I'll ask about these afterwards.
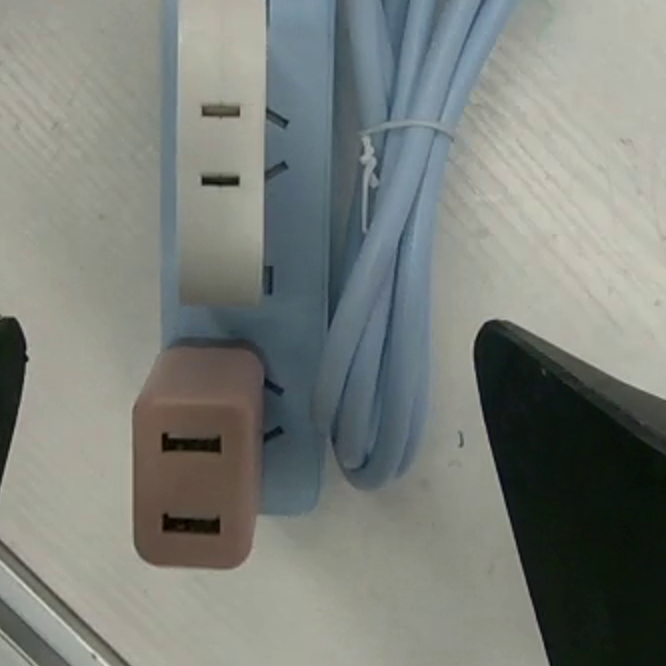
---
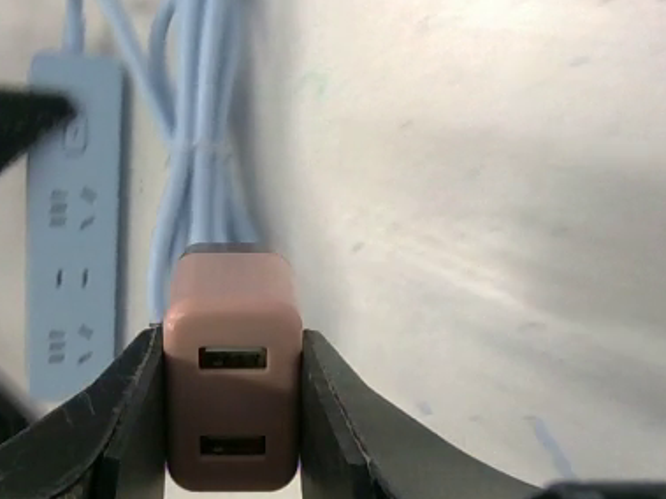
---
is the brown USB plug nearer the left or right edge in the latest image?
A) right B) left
B
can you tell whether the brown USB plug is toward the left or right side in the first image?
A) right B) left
B
